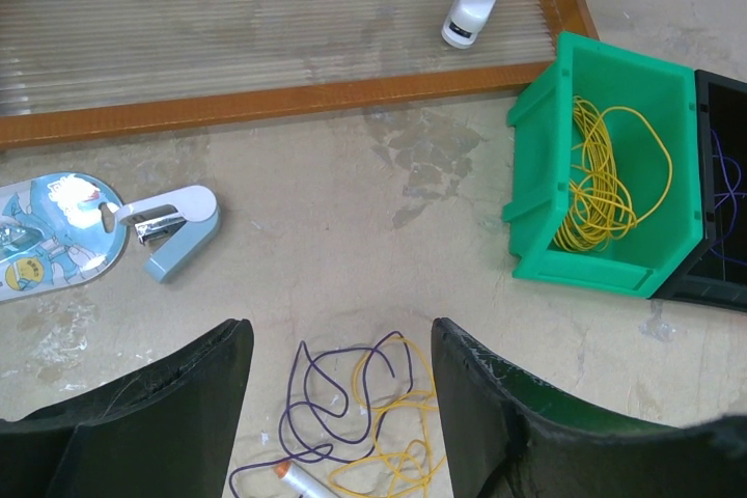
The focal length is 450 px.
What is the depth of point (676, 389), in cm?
38.2
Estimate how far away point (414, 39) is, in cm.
39.3
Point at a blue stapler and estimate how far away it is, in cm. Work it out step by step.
Location: (177, 215)
Edges: (157, 195), (193, 256)
Apparent size = sqrt((193 - 157)^2 + (256 - 195)^2) = 71 px
True size: about 4.7 cm
Distance from the camera = focal length * true size / apparent size = 450 * 4.7 / 71 = 29.8 cm
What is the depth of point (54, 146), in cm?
31.3
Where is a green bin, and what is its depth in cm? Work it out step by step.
Location: (614, 77)
Edges: (599, 288), (612, 47)
Apparent size = sqrt((612 - 599)^2 + (288 - 47)^2) = 241 px
True size: about 18.4 cm
Distance from the camera = focal length * true size / apparent size = 450 * 18.4 / 241 = 34.4 cm
